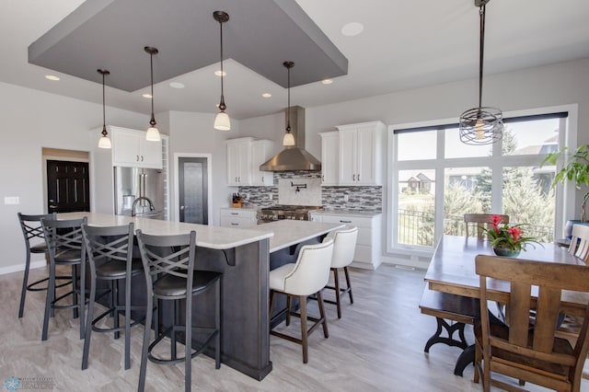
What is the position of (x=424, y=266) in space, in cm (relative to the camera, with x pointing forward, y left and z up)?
(437, -207, -112)

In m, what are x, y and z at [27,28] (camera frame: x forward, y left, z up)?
(2.66, 2.59, 1.62)

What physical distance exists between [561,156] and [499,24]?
2049 mm

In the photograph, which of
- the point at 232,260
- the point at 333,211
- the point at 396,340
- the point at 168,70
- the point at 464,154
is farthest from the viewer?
the point at 333,211

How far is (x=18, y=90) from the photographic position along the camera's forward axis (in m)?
4.19

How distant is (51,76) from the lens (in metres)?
3.80

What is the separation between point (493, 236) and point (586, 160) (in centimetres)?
212

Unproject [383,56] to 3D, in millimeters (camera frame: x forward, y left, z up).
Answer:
(3223, -1041, 1634)

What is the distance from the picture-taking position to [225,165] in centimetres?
607

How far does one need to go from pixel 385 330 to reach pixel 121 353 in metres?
2.26

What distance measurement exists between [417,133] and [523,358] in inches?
144

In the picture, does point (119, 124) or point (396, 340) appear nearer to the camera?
point (396, 340)

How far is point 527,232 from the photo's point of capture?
3828 millimetres

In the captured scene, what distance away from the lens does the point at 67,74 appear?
3377 mm

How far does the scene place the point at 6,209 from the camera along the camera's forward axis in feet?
13.6

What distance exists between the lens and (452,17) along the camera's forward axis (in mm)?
2480

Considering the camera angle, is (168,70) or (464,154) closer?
(168,70)

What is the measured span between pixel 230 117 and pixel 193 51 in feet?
10.3

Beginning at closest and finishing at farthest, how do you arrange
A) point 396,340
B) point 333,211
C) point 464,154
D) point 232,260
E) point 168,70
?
point 232,260 → point 396,340 → point 168,70 → point 464,154 → point 333,211

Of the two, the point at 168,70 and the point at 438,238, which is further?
the point at 438,238

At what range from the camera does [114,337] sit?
7.89 feet

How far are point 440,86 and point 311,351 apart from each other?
407cm

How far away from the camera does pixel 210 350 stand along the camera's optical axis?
84.1 inches
